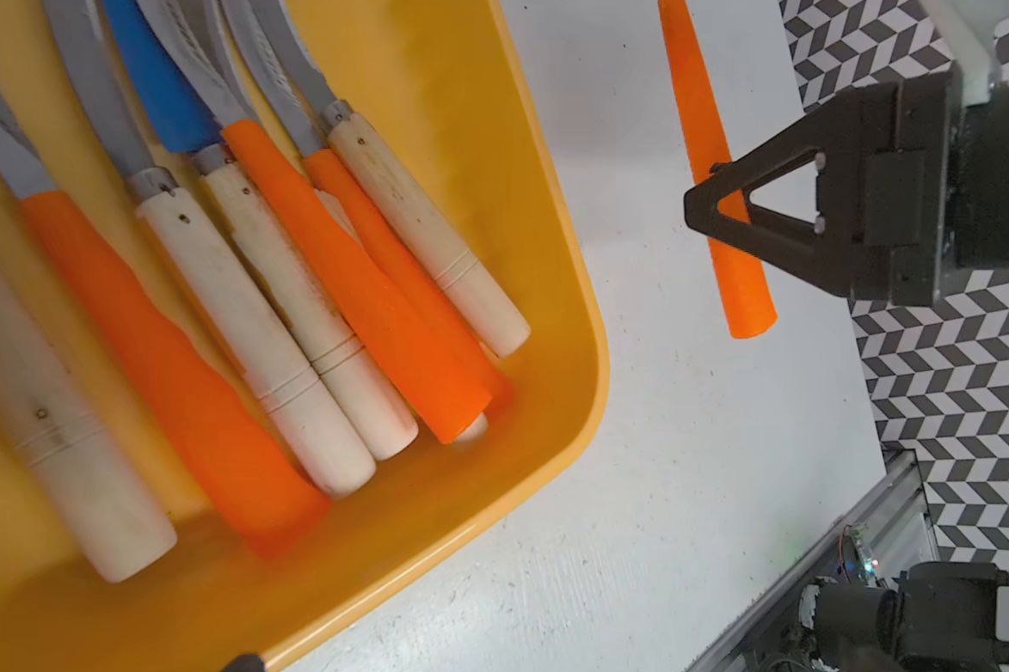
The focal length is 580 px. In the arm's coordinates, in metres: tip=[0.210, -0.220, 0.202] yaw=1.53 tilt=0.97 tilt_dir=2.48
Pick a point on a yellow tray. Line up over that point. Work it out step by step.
Yellow tray: pixel (39, 661)
Going straight down, the gripper lands at: (232, 568)
Offset right in the picture: about -0.053 m
Offset up in the picture: about -0.020 m
Picture right, in the arm's axes = (cos(yaw), sin(yaw)) = (cos(1.53), sin(1.53)) = (0.041, 0.999)
Picture up, in the arm's axes = (-sin(yaw), cos(yaw)) = (-0.999, 0.041)
Move = offset right * picture right + offset up * picture up = -0.053 * (0.041, 0.999) + (-0.020) * (-0.999, 0.041) = (0.018, -0.054) m
Target = tip + move = (0.210, -0.220) + (0.018, -0.054) = (0.228, -0.274) m
Distance to move = sqrt(0.018^2 + (-0.054)^2) = 0.057 m
Already lined up (within 0.02 m)? 0.057 >= 0.02, so no
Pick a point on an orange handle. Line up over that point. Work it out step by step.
Orange handle: pixel (268, 504)
Going straight down, the gripper lands at: (232, 568)
Offset right in the picture: about 0.008 m
Offset up in the picture: about 0.022 m
Picture right, in the arm's axes = (cos(yaw), sin(yaw)) = (cos(1.53), sin(1.53)) = (0.041, 0.999)
Picture up, in the arm's axes = (-sin(yaw), cos(yaw)) = (-0.999, 0.041)
Move = offset right * picture right + offset up * picture up = 0.008 * (0.041, 0.999) + 0.022 * (-0.999, 0.041) = (-0.022, 0.009) m
Target = tip + move = (0.210, -0.220) + (-0.022, 0.009) = (0.188, -0.211) m
Distance to move = sqrt((-0.022)^2 + 0.009^2) = 0.024 m
Already lined up (within 0.02 m)? 0.024 >= 0.02, so no
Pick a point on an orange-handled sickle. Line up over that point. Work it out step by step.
Orange-handled sickle: pixel (412, 353)
Going straight down, the gripper lands at: (232, 568)
Offset right in the picture: about 0.051 m
Offset up in the picture: about 0.077 m
Picture right, in the arm's axes = (cos(yaw), sin(yaw)) = (cos(1.53), sin(1.53)) = (0.041, 0.999)
Picture up, in the arm's axes = (-sin(yaw), cos(yaw)) = (-0.999, 0.041)
Move = offset right * picture right + offset up * picture up = 0.051 * (0.041, 0.999) + 0.077 * (-0.999, 0.041) = (-0.075, 0.054) m
Target = tip + move = (0.210, -0.220) + (-0.075, 0.054) = (0.135, -0.166) m
Distance to move = sqrt((-0.075)^2 + 0.054^2) = 0.092 m
Already lined up (within 0.02 m)? 0.092 >= 0.02, so no
